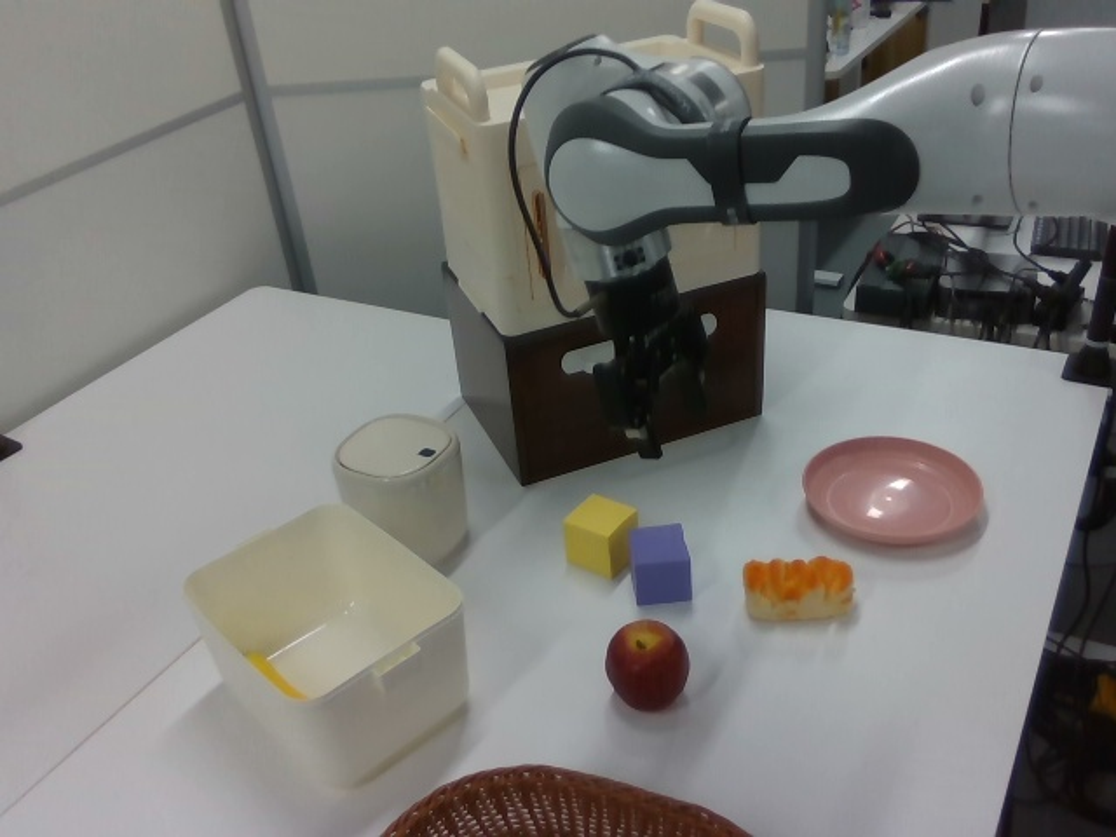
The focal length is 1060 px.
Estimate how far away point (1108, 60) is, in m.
0.59
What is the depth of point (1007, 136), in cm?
61.4
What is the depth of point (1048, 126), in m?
0.60
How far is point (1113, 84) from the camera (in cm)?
58.1
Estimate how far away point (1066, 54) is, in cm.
60.0
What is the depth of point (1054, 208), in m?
0.63
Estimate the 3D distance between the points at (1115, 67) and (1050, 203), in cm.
8.1
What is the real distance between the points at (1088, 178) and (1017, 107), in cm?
5.7
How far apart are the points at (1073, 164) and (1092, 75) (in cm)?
4.8
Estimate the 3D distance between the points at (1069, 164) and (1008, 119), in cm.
4.3
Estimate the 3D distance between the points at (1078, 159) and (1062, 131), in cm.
1.8
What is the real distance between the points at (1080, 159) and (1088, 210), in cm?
4.2
